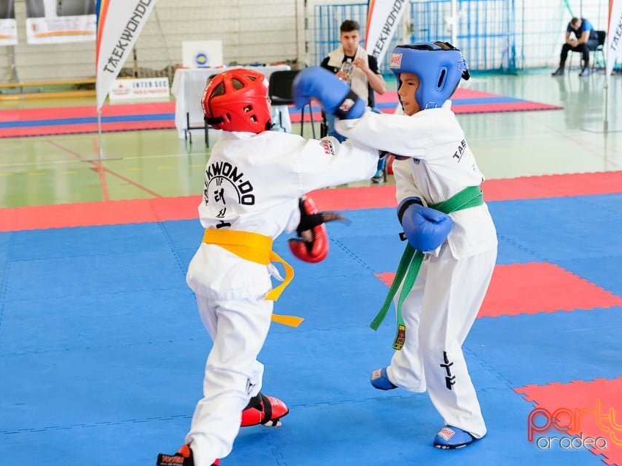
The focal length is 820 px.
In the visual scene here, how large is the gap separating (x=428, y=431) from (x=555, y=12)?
19.7 m

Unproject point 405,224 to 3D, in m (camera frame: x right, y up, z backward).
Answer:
(0.37, 0.03, -3.21)

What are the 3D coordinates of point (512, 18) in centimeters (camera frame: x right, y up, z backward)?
(514, 547, -2092)

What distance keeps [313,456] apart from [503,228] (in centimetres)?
381

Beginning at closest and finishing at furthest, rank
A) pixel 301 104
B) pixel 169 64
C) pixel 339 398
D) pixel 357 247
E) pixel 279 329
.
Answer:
pixel 301 104 < pixel 339 398 < pixel 279 329 < pixel 357 247 < pixel 169 64

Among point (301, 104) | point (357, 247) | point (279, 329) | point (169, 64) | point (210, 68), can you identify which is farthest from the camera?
point (169, 64)

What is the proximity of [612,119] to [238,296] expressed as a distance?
1069cm

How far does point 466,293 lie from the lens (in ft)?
10.6

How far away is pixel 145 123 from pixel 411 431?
10.8 meters

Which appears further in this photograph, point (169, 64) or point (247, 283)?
point (169, 64)

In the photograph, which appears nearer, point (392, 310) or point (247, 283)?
point (247, 283)

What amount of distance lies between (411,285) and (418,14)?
1800cm

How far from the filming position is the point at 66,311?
5.06 m

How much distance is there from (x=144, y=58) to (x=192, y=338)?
1570 cm

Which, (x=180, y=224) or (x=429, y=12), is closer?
(x=180, y=224)

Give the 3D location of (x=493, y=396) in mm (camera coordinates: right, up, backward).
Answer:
(828, -742, -3726)

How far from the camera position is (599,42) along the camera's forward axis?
1913cm

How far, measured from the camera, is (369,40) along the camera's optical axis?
1018 centimetres

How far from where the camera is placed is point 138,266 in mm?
5909

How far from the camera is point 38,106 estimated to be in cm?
1638

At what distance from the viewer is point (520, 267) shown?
5.67 meters

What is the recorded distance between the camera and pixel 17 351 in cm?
442

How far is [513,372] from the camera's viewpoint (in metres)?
3.98
